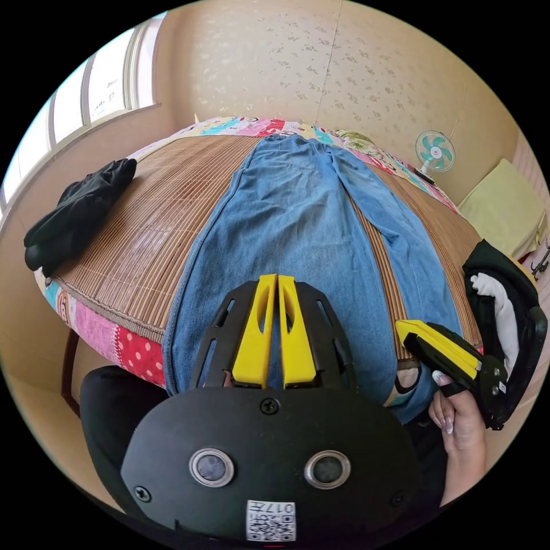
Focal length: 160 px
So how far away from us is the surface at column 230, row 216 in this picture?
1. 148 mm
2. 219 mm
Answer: 2
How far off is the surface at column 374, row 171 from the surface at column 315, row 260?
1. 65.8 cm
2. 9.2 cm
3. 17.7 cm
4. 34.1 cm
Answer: 1
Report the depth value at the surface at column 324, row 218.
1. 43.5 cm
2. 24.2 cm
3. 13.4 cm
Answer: 2
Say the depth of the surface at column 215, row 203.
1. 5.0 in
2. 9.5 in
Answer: 2
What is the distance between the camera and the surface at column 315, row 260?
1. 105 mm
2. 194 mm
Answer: 2
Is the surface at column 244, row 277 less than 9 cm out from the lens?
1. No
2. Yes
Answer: 1
